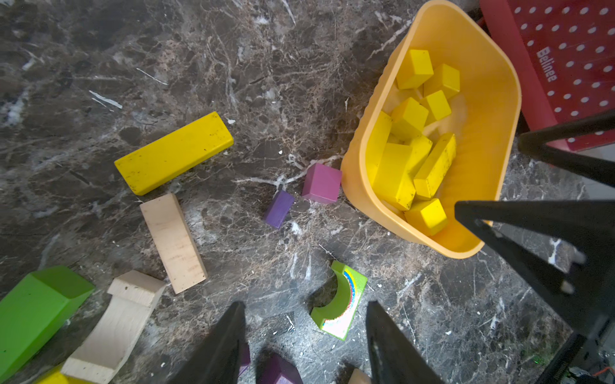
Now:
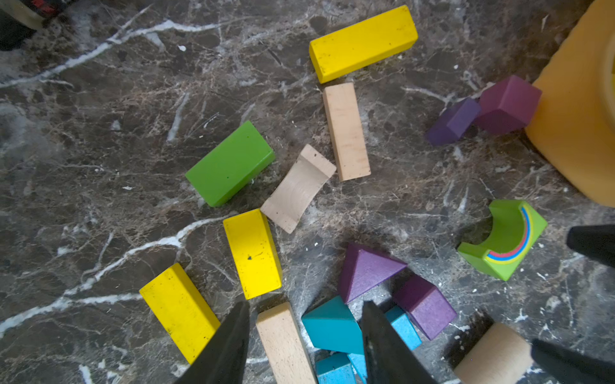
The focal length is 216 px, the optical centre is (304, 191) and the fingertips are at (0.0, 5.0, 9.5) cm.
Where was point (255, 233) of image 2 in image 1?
out of view
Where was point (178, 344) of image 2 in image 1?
out of view
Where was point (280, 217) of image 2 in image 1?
[89, 371]
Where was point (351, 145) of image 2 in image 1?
[179, 255]
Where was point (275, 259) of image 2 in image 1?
out of view
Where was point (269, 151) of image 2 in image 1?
[63, 301]
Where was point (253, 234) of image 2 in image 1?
out of view
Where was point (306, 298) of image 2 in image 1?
out of view
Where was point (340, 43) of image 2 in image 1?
[149, 158]
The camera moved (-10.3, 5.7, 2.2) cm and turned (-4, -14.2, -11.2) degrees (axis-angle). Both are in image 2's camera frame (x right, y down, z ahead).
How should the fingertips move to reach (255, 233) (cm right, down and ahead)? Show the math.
Match in image 1: out of view, so can't triangulate
Estimated depth: about 16.0 cm
Right of the camera: about -3.6 cm
Down from the camera: about 2.9 cm
From the fingertips = (right, down, depth) - fingertips = (-3.6, 2.9, 16.0) - (0.0, 5.0, 9.5) = (-3.6, -2.1, 6.5) cm
If I closed now, would that point be between the fingertips? no
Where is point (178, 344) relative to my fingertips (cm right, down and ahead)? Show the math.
Match in image 1: out of view, so can't triangulate
Estimated depth: about 16.7 cm
Right of the camera: about -9.8 cm
Down from the camera: about 11.1 cm
From the fingertips = (right, down, depth) - fingertips = (-9.8, 11.1, 16.7) - (0.0, 5.0, 9.5) = (-9.8, 6.1, 7.2) cm
If I closed now, would that point be between the fingertips? no
